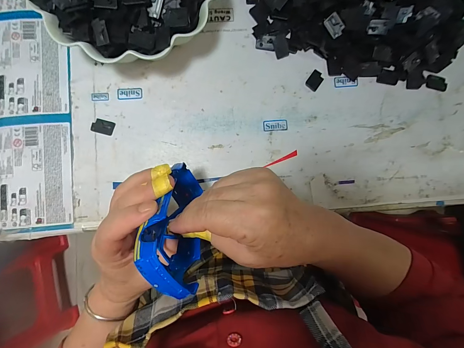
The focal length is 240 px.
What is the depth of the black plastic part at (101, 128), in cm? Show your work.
Edge pixels: (91, 123), (113, 129)
Actual size ~ 3.1 cm
Size in the image = sqrt((113 - 91)**2 + (129 - 123)**2) = 23 px
Depth = focal length * actual size / size in the image = 240 * 3.1 / 23 = 32.3 cm
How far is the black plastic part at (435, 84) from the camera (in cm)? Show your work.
Edge pixels: (426, 80), (447, 85)
Actual size ~ 3.1 cm
Size in the image = sqrt((447 - 426)**2 + (85 - 80)**2) = 22 px
Depth = focal length * actual size / size in the image = 240 * 3.1 / 22 = 33.8 cm
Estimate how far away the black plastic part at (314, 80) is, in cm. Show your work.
Edge pixels: (320, 72), (309, 88)
Actual size ~ 2.8 cm
Size in the image = sqrt((320 - 309)**2 + (88 - 72)**2) = 19 px
Depth = focal length * actual size / size in the image = 240 * 2.8 / 19 = 35.4 cm
